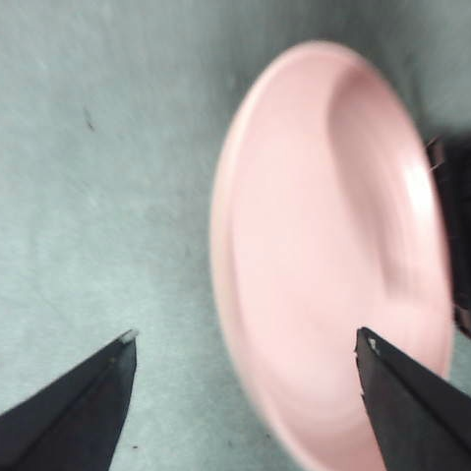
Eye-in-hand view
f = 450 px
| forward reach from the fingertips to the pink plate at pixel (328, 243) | 13 centimeters |
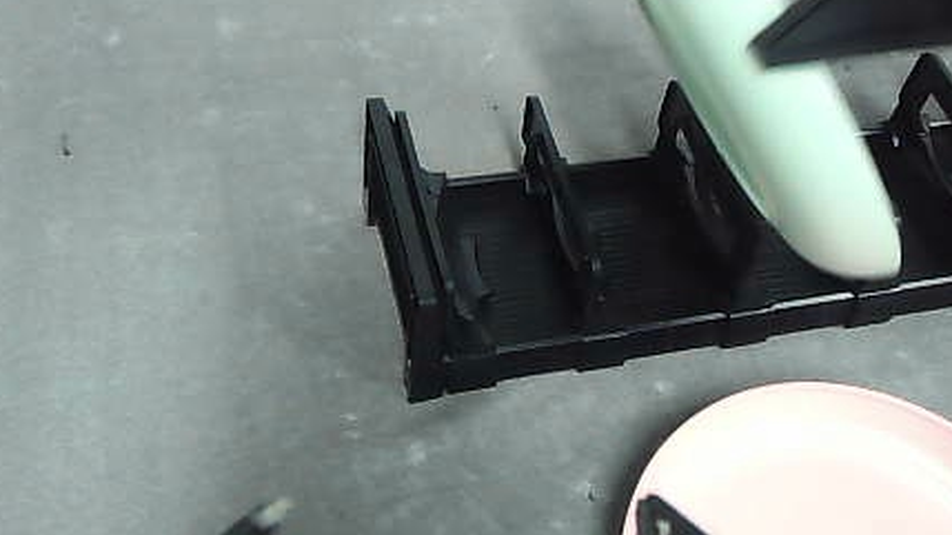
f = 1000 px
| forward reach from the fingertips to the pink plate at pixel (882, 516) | 28 centimeters |
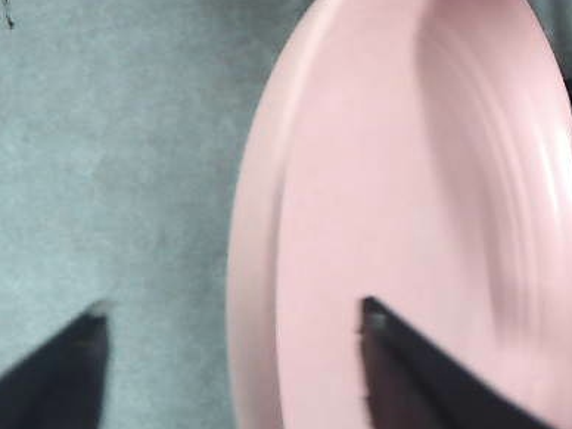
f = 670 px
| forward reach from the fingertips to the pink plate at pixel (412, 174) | 10 centimeters |
